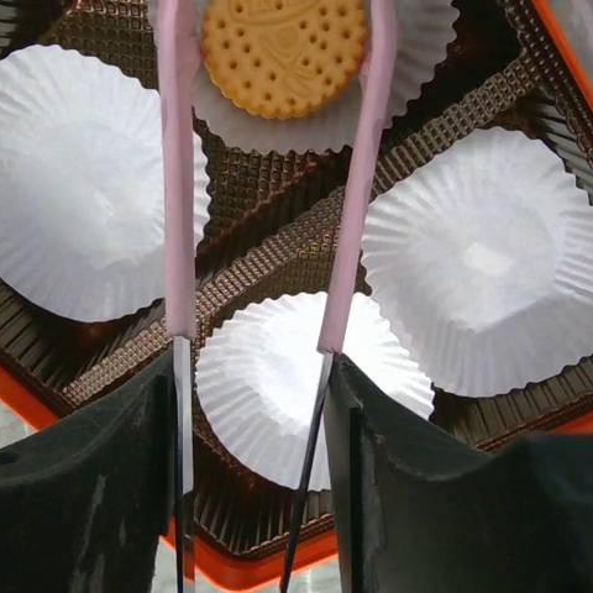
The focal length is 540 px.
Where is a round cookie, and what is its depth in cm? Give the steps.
Pixel: (282, 46)
Edge pixels: (204, 59), (362, 59)
Apparent size = 362 − 204 = 158 px
True size ≈ 4.0 cm
Depth = focal length × true size ÷ apparent size = 540 × 4.0 ÷ 158 = 13.7 cm
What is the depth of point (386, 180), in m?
0.149
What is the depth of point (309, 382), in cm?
23.2
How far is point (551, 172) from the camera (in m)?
0.169
